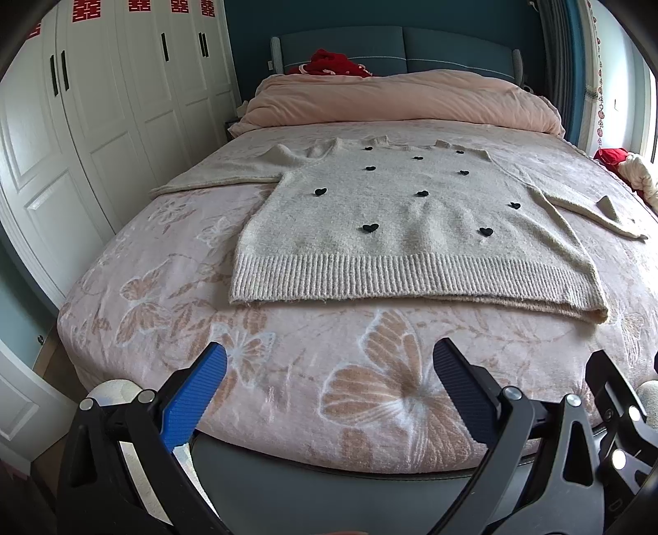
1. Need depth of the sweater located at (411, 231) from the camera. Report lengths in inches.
Around 11.2 inches.
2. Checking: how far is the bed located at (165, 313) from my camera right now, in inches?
I'd estimate 9.3 inches.
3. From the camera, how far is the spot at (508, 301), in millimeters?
Roughly 195 millimeters.
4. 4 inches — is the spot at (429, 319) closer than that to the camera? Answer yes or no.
no
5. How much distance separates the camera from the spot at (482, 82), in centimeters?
Depth: 93.5 centimeters.
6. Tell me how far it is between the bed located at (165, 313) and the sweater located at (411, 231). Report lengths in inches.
11.8 inches
